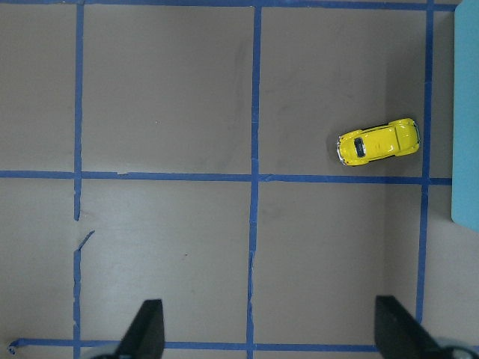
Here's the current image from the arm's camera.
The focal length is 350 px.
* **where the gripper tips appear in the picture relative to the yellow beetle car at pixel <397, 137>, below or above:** below
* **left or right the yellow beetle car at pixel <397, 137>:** right
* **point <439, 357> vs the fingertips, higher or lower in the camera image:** lower
